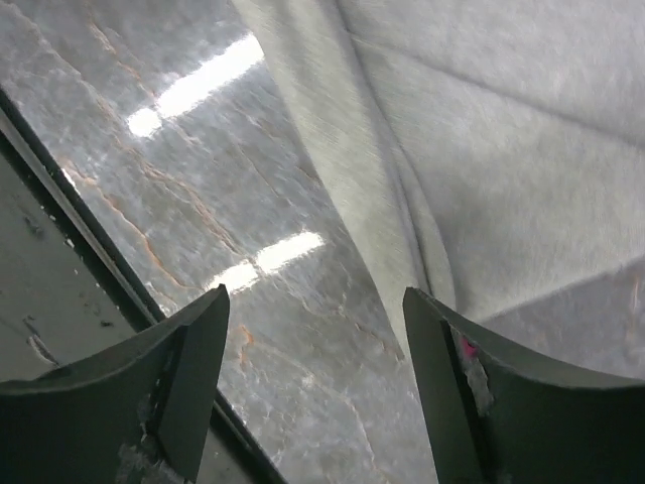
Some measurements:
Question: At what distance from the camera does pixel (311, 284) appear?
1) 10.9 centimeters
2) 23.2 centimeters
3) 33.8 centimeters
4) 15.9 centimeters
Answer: 2

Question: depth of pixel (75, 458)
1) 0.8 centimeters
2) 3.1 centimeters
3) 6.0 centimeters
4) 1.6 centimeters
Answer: 3

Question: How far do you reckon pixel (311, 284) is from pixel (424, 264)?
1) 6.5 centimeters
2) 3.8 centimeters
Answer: 1

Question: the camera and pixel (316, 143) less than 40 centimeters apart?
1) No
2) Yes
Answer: 2

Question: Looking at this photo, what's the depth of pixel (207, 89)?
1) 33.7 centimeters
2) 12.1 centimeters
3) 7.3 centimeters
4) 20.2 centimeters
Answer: 4

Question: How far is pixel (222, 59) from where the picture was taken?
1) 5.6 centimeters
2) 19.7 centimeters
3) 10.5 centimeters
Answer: 2

